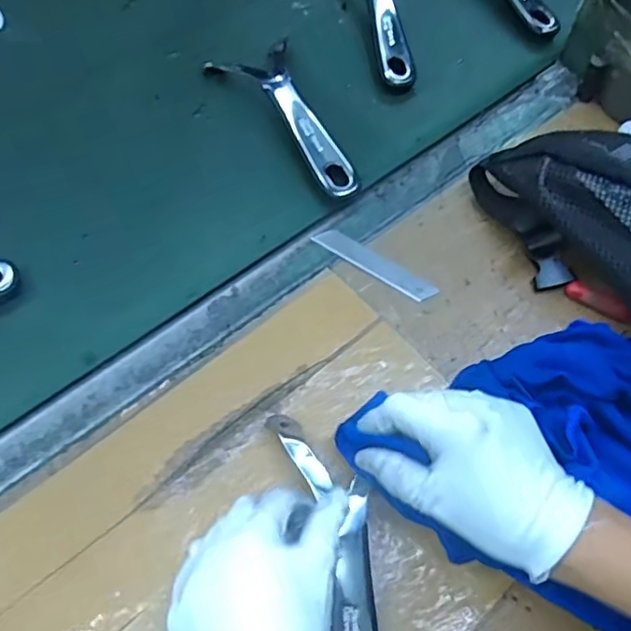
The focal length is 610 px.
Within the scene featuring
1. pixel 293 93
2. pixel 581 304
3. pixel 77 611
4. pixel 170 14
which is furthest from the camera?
pixel 170 14

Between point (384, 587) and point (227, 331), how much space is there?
0.202 m

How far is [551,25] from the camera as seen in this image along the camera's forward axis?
1.982 feet

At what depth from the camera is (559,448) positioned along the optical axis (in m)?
0.387

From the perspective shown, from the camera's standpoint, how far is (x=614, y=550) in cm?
31.0

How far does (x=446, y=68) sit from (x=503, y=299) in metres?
0.255

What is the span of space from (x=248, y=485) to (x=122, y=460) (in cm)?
25.3

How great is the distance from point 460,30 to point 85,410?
506 mm

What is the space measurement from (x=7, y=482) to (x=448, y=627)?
0.290m

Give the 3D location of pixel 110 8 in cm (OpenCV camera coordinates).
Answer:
(-20.7, -30.9, 61.5)

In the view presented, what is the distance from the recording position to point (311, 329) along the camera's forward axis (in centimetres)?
67.4

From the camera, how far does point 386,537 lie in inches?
15.20

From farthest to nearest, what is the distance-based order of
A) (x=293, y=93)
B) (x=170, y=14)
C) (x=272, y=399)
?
(x=170, y=14)
(x=293, y=93)
(x=272, y=399)

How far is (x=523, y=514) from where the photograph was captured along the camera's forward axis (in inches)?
12.58

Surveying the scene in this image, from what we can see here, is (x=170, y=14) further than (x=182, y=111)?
Yes

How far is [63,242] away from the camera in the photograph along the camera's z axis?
48.2cm

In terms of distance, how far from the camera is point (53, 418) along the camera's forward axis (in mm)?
412

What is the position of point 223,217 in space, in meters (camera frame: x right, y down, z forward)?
(-0.076, -0.082, 0.507)

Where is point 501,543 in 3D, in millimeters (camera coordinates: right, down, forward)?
(99, 121, 323)

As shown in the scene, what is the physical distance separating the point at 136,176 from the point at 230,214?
0.290ft

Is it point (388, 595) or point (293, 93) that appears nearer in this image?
point (388, 595)

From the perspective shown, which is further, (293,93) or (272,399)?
(293,93)

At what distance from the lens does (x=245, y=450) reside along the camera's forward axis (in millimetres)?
407
